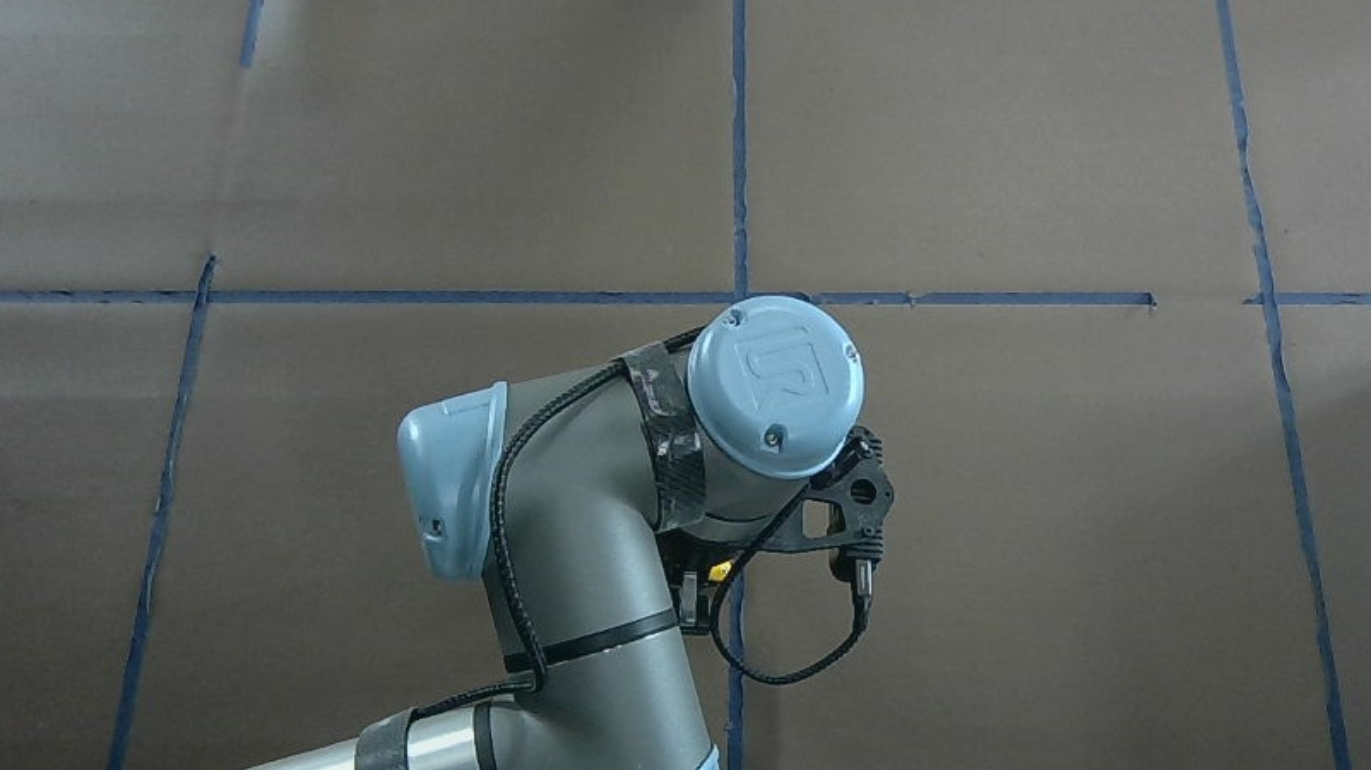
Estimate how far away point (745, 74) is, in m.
0.974
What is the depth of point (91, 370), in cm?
87.0
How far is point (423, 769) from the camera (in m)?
0.472
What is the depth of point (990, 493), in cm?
84.8
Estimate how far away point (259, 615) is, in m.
0.815
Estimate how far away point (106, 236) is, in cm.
90.9
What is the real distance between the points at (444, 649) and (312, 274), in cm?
30.8
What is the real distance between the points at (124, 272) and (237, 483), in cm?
20.0
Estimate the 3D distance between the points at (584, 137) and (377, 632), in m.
0.411
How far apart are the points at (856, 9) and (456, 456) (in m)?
0.671
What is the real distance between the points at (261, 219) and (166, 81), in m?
0.160
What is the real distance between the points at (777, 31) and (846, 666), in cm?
52.5
